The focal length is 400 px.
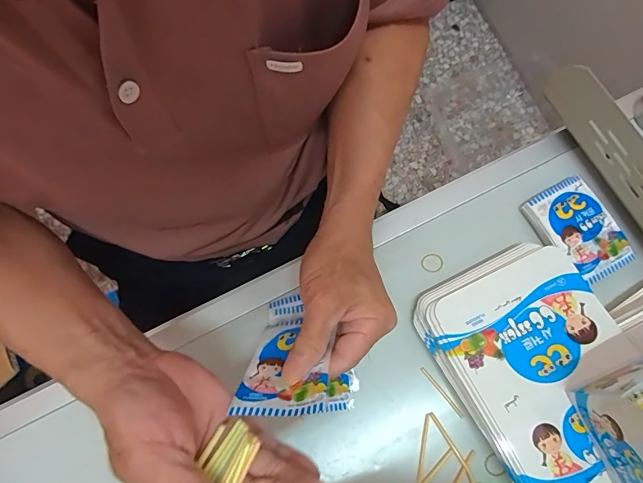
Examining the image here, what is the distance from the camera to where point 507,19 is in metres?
1.169

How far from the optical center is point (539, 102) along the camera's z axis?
3.694 feet

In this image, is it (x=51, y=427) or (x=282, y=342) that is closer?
(x=282, y=342)

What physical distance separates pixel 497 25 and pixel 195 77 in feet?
4.158

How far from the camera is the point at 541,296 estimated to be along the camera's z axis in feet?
1.132

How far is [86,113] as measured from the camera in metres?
0.216

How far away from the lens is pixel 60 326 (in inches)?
11.10

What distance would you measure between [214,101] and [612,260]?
38.3 centimetres

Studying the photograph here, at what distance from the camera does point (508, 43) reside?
1180 millimetres

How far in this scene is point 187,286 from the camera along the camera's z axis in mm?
491

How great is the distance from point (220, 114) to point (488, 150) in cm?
104.1

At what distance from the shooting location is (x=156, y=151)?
259mm

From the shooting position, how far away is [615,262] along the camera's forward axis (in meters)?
0.374

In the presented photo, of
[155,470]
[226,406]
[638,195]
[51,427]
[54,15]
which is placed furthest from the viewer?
[51,427]

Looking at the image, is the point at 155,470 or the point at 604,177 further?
the point at 604,177

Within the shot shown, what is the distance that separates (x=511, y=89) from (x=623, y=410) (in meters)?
1.129

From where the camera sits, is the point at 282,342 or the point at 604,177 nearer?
the point at 282,342

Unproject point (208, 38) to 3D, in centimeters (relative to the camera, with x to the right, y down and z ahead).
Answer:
(-5.4, -9.7, 21.4)

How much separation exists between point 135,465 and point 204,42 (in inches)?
8.95

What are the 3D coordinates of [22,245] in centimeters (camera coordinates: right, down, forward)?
(-22.2, 0.6, 32.2)

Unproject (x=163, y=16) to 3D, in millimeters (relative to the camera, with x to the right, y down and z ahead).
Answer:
(-68, -97, 196)

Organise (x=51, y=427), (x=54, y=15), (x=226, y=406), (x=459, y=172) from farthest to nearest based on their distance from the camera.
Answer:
(x=459, y=172) → (x=51, y=427) → (x=226, y=406) → (x=54, y=15)

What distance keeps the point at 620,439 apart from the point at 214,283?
422mm
